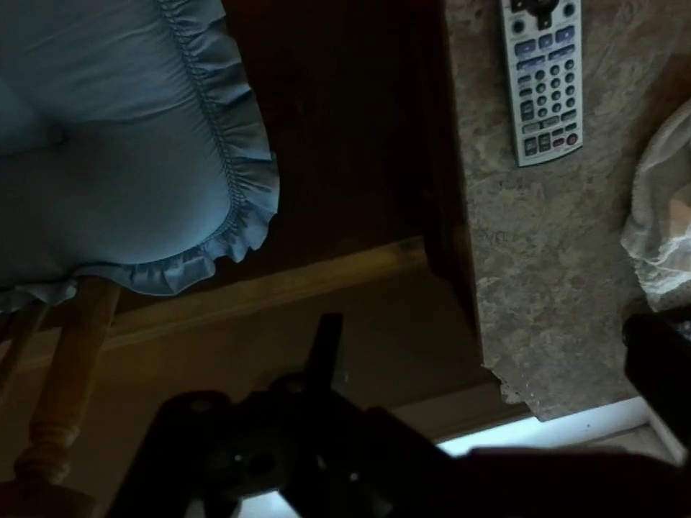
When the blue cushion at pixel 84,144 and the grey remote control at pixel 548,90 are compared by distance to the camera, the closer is the grey remote control.
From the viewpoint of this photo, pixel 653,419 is 658 millimetres away.
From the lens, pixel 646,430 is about 674 millimetres away.
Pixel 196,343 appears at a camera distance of 1024 millimetres.
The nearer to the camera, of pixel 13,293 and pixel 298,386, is pixel 298,386.
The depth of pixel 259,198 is 503 millimetres.
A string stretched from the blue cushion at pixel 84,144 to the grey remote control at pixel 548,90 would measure 365 millimetres.
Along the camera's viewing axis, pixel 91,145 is 454 millimetres out.
